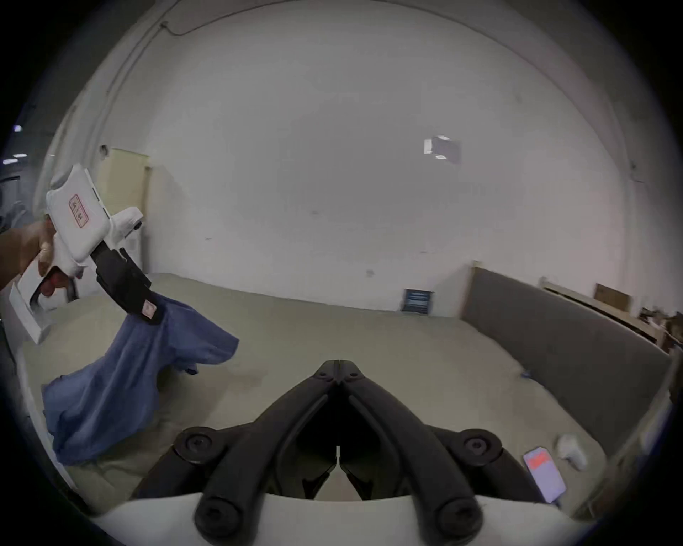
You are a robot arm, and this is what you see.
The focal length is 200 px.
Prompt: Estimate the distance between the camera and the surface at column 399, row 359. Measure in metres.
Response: Estimated at 0.614 metres.

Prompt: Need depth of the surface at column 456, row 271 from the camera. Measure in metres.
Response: 1.061 metres from the camera.

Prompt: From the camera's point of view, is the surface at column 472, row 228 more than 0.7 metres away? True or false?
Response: True

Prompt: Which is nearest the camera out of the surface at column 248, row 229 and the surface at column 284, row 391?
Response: The surface at column 284, row 391, I think.

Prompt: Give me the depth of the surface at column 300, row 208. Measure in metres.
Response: 1.002 metres or so.

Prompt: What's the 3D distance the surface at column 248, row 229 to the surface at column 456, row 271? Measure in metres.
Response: Roughly 1.205 metres in a straight line.

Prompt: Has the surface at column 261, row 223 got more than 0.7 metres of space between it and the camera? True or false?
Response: True

